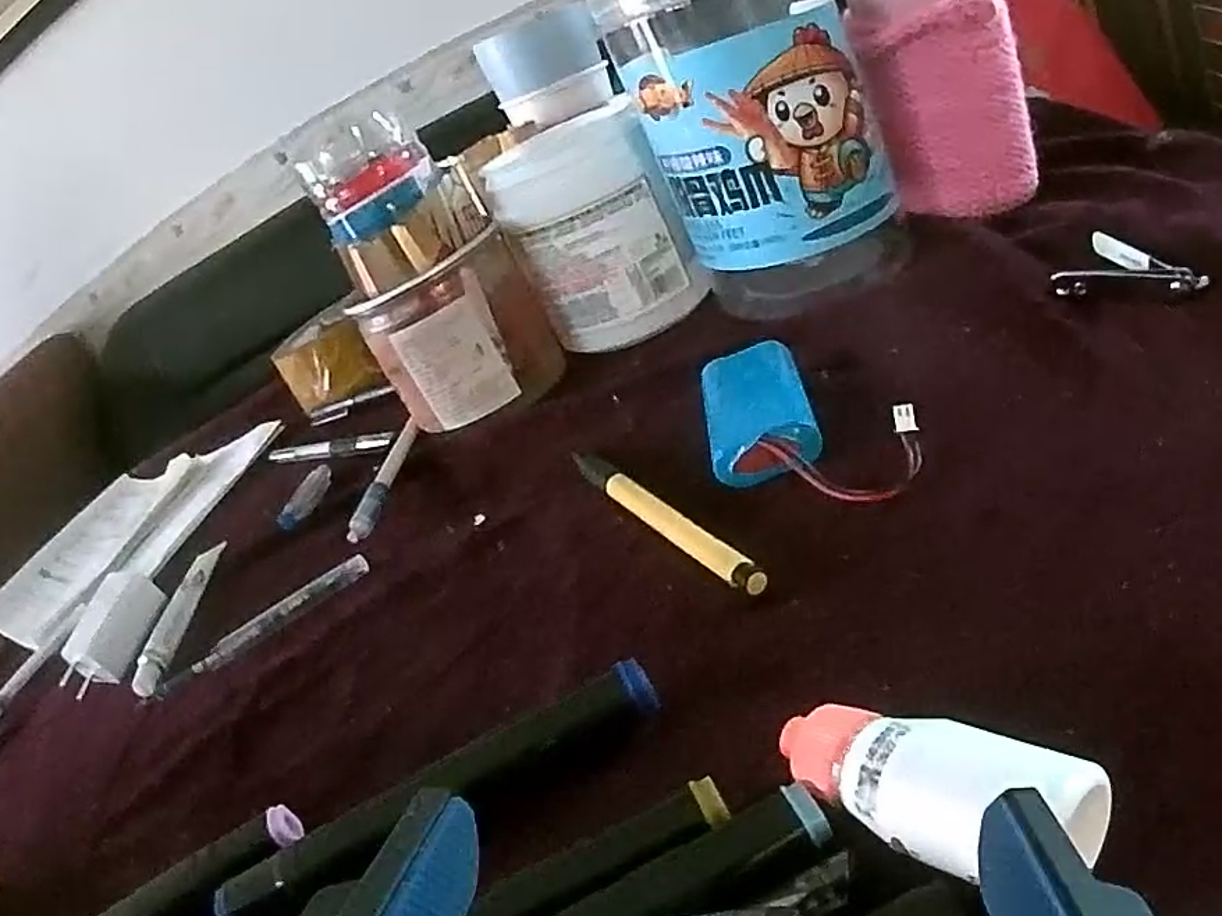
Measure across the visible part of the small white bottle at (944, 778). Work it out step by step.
Real size: about 2.6 cm
Endpoints: (921, 861), (960, 724)
Size in pixels = sqrt((960 - 921)^2 + (861 - 724)^2) = 142 px
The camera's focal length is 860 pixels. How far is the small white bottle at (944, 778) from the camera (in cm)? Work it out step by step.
Distance = focal length * real size / size in pixels = 860 * 2.6 / 142 = 15.7 cm
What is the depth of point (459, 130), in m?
1.313
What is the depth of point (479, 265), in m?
0.358
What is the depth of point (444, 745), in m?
0.237
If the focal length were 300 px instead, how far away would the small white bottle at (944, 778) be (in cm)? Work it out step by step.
Distance = focal length * real size / size in pixels = 300 * 2.6 / 142 = 5.5 cm
